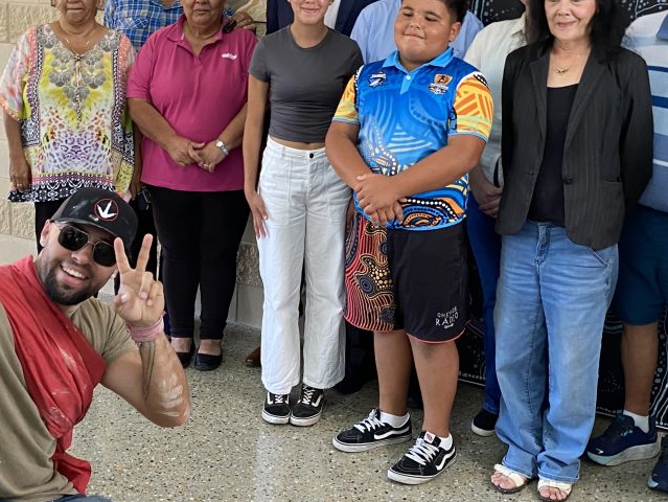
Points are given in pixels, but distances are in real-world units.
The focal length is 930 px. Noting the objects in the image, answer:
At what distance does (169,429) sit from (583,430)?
1455 millimetres

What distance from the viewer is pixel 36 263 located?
2.09 m

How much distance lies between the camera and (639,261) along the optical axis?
3051 millimetres

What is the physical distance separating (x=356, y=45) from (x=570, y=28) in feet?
2.81

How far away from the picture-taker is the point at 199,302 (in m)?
4.52

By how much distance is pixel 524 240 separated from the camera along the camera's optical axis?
291cm

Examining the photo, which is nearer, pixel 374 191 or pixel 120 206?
pixel 120 206

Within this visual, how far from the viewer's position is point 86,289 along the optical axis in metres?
2.03

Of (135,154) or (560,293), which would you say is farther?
(135,154)

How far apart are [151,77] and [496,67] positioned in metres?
1.43

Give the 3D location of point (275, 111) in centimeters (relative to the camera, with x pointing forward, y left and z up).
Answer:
(334, 21, 50)

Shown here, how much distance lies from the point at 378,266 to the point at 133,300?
3.92 ft

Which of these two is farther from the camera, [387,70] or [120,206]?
[387,70]

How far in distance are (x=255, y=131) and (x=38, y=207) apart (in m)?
1.11

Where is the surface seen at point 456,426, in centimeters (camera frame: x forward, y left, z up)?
(353, -46, -65)

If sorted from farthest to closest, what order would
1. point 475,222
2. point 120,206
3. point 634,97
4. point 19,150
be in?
point 19,150 → point 475,222 → point 634,97 → point 120,206

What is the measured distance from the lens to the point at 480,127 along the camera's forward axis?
9.22 ft

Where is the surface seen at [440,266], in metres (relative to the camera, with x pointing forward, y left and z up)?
(2.93, -0.33, -0.05)

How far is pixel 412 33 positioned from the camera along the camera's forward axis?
2833 mm

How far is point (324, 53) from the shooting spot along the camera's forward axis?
325 cm

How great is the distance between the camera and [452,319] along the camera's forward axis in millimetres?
2989

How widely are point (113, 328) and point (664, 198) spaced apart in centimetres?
174

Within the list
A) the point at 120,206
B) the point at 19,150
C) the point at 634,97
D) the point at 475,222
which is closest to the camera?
the point at 120,206
